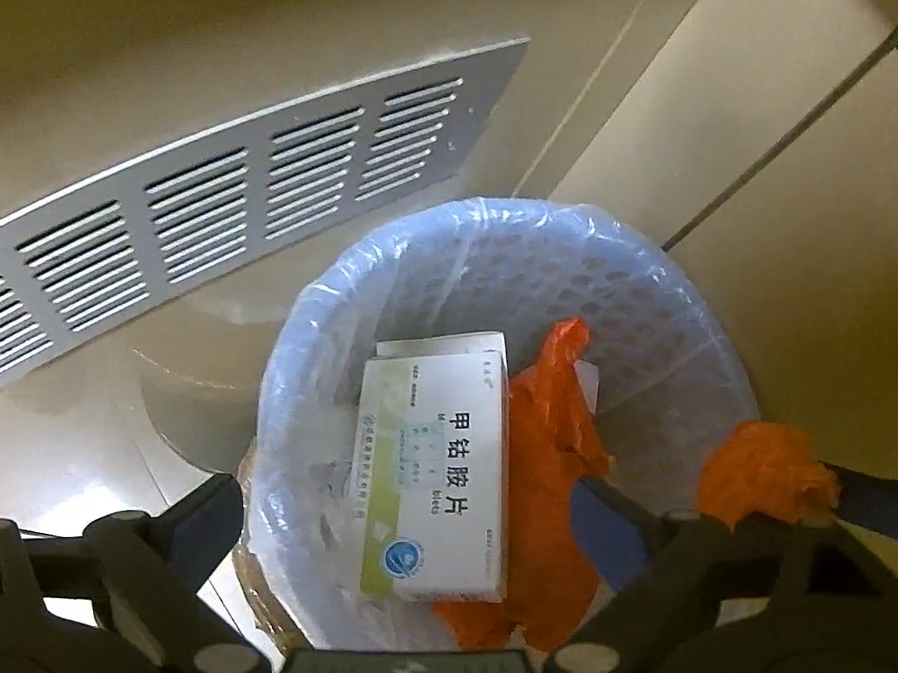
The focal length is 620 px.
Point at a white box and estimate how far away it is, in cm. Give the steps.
Position in the image: (430, 443)
Edge pixels: (354, 474), (504, 475)
Apparent size = sqrt((504 - 354)^2 + (475 - 474)^2) = 150 px
True size ≈ 7.1 cm
Depth = focal length * true size / apparent size = 620 * 7.1 / 150 = 29.3 cm
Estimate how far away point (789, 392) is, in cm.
27.1
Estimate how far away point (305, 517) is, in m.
0.224
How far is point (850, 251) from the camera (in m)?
0.211
